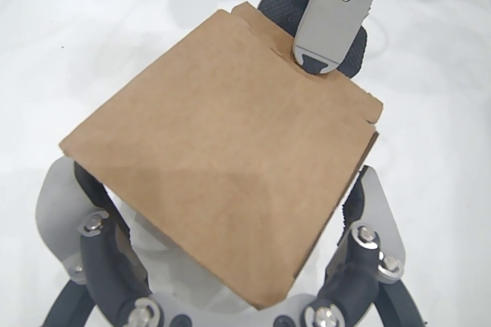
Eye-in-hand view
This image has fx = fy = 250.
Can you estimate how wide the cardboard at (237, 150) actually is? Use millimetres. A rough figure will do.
88 millimetres
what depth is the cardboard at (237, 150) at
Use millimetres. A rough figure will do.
89 millimetres
